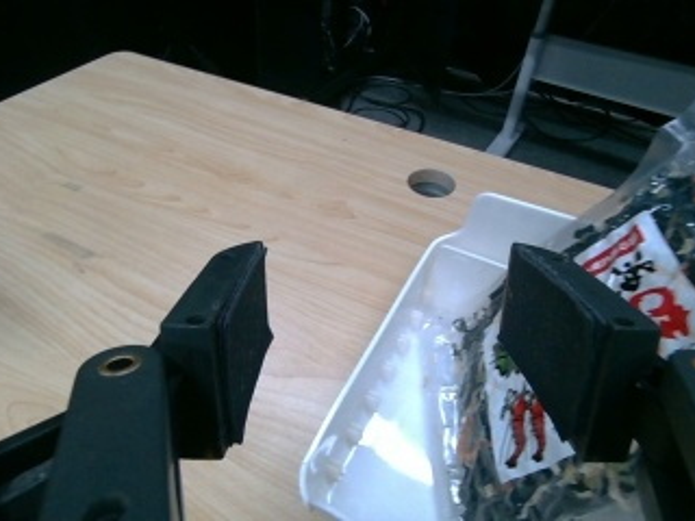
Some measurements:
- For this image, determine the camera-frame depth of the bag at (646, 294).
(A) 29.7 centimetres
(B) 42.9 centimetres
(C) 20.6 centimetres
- (C)
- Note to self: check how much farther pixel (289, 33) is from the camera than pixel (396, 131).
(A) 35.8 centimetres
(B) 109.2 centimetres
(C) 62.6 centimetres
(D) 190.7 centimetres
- (B)
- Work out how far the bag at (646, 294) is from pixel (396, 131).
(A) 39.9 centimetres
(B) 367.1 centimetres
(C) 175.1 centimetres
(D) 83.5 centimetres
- (A)
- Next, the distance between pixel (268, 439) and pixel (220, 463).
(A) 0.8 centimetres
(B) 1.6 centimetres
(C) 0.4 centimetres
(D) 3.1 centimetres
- (D)
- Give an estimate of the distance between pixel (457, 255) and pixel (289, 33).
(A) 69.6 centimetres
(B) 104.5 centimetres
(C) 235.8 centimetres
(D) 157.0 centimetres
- (D)
